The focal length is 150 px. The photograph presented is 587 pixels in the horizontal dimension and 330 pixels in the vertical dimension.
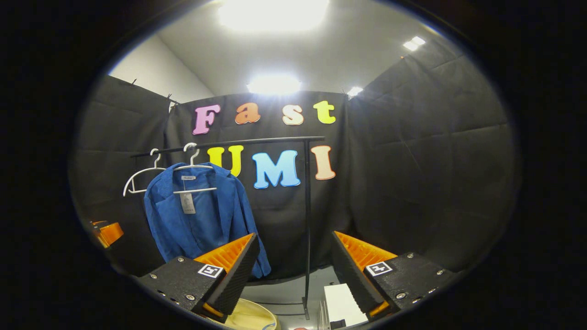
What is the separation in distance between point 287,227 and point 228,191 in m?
0.75

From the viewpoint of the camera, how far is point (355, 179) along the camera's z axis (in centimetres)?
107.1

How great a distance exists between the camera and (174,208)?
0.33 meters

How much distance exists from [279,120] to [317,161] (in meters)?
0.52

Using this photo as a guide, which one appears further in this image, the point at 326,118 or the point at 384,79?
the point at 326,118

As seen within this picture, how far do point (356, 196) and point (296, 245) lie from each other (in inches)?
26.64

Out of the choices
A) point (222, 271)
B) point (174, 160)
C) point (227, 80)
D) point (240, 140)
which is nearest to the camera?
point (222, 271)

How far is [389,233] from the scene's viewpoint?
2.107 ft

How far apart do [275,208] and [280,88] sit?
291.1 centimetres

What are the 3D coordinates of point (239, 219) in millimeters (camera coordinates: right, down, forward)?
(-223, 232, 533)

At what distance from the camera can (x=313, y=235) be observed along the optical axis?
1.11 meters

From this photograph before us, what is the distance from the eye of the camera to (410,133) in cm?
54.9

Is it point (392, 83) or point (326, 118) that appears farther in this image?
point (326, 118)

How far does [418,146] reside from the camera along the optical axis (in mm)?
501

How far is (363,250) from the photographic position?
97 mm

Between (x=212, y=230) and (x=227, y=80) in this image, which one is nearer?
(x=212, y=230)

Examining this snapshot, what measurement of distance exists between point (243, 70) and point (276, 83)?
2.654ft

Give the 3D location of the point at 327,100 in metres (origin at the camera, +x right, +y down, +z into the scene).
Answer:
(0.308, -0.734, 1.238)

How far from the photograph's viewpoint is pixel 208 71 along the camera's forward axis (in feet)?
5.94

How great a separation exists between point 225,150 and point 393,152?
4.025 feet

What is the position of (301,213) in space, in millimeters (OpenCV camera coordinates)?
(49, 402, 1102)

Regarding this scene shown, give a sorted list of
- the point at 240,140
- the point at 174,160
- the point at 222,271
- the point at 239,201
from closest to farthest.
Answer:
1. the point at 222,271
2. the point at 240,140
3. the point at 239,201
4. the point at 174,160

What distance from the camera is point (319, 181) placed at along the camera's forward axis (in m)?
1.13
